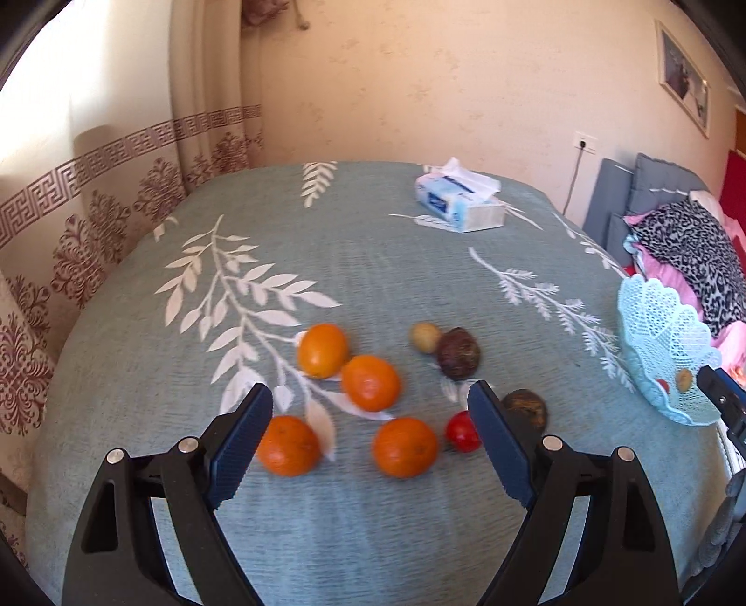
Find any oranges. Give the pixel, then the depth in millimeters. If something is missing from the image, reply "NOT_FOUND".

(371,381), 181 mm

